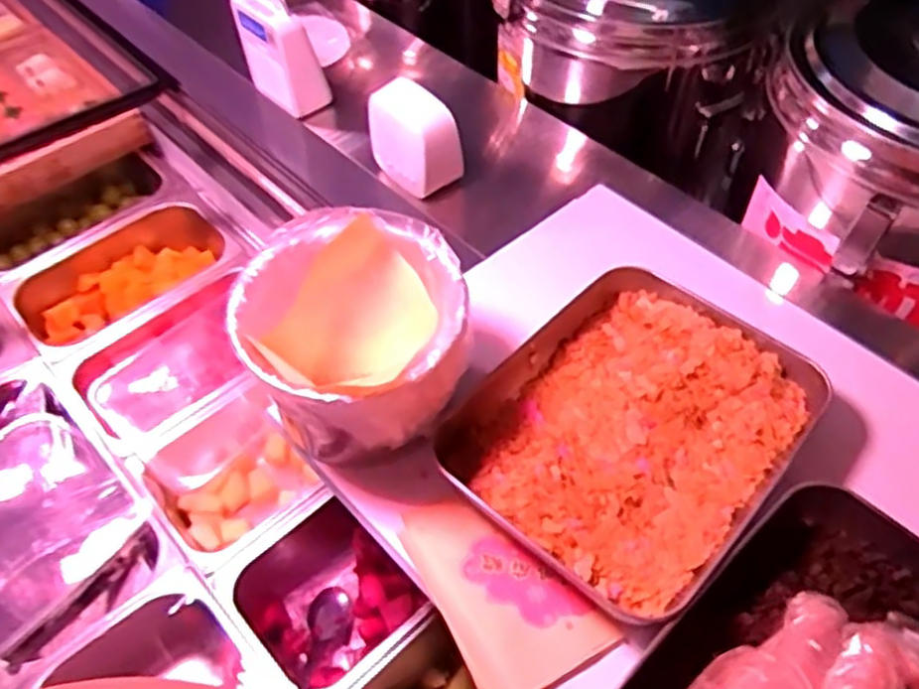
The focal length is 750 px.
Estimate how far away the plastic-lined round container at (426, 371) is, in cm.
54.5
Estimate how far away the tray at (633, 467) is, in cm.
55.7
